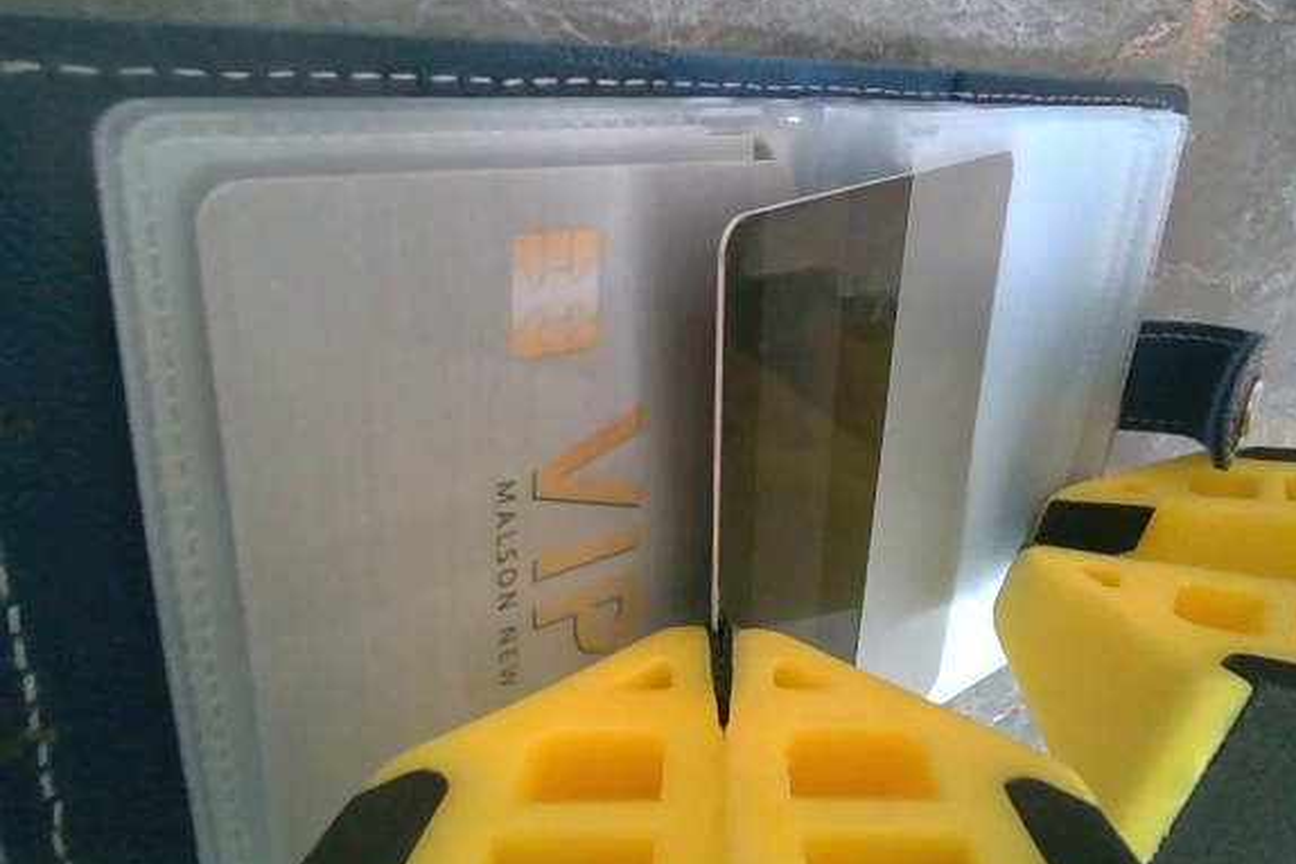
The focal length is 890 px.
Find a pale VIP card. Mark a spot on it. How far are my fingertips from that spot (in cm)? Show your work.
Where the fingertips would meet: at (722, 678), depth ≈ 9.4 cm
Pale VIP card: at (463, 359), depth ≈ 7.6 cm
Forward = object depth - fingertip depth = 7.6 - 9.4 = -1.8 cm
Right of the fingertips ≈ -2.2 cm
Down from the fingertips ≈ -3.4 cm
Distance = sqrt(forward^2 + right^2 + down^2) = sqrt((-1.8)^2 + (-2.2)^2 + (-3.4)^2) = 4.4 cm
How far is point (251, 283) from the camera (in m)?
0.07
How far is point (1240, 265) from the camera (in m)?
0.18
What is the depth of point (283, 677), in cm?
7.5
